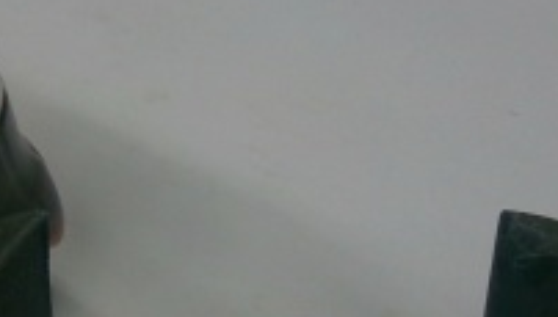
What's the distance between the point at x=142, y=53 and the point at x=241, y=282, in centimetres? about 14.8 centimetres
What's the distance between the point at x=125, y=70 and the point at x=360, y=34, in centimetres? about 12.2 centimetres
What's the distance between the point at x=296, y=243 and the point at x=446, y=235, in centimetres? about 5.8 centimetres
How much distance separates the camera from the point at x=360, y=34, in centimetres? about 31.9 centimetres
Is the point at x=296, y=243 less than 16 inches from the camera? yes
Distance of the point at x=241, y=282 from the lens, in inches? about 9.0 inches
